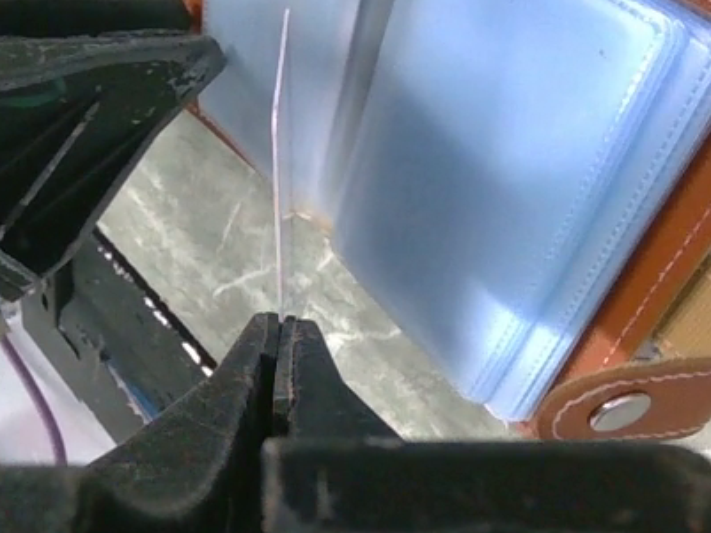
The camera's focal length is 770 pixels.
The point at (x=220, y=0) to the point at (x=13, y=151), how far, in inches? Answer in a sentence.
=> A string stretched from the point at (x=220, y=0) to the point at (x=13, y=151) would measure 2.6 inches.
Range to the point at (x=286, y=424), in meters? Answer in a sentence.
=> The point at (x=286, y=424) has a depth from the camera of 0.091 meters.
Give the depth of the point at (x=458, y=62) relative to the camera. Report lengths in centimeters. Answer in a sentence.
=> Seen from the camera, the point at (x=458, y=62) lies at a depth of 14.9 centimeters.
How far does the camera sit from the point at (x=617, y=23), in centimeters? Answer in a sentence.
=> The z-distance from the camera to the point at (x=617, y=23) is 12.1 centimeters.
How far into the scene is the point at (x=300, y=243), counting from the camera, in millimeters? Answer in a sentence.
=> The distance between the lens and the point at (x=300, y=243) is 231 millimeters.
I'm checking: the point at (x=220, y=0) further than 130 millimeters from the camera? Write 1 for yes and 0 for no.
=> 1
